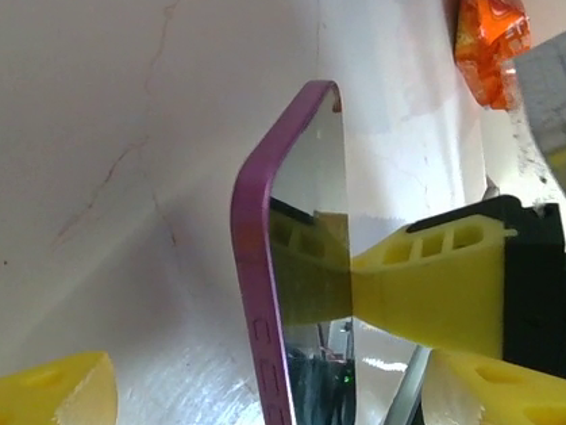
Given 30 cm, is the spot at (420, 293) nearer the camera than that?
yep
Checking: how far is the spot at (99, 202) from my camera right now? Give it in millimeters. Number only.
153
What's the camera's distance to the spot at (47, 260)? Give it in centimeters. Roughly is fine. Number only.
14
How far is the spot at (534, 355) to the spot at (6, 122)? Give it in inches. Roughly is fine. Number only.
6
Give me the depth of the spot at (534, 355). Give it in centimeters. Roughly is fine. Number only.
17
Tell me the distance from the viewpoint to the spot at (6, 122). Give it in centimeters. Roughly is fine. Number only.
13
